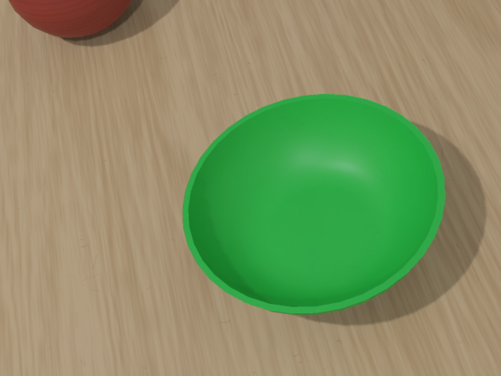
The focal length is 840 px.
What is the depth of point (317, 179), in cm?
41.6
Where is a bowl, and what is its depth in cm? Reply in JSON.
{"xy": [313, 204], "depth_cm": 40.8}
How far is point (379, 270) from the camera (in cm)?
37.4
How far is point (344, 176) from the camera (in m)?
0.413
